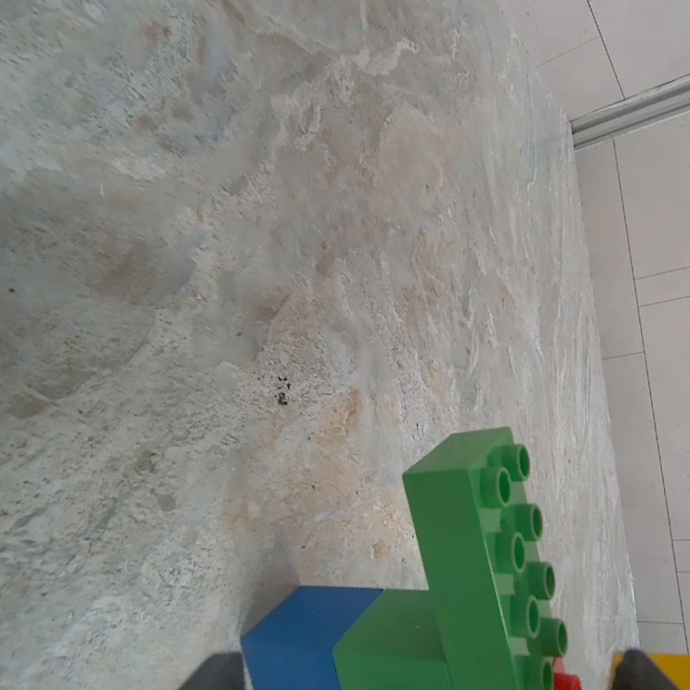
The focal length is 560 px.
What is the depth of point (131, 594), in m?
0.15
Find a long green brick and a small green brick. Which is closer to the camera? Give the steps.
Long green brick: at (475, 517), depth: about 12.8 cm
Small green brick: at (392, 667), depth: about 14.8 cm
Compare the depths: 12.8 < 14.8
Answer: long green brick
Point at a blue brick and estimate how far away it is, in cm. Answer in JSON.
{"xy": [292, 642], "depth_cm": 16.7}
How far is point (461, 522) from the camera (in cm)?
13.0
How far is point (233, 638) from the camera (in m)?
0.17
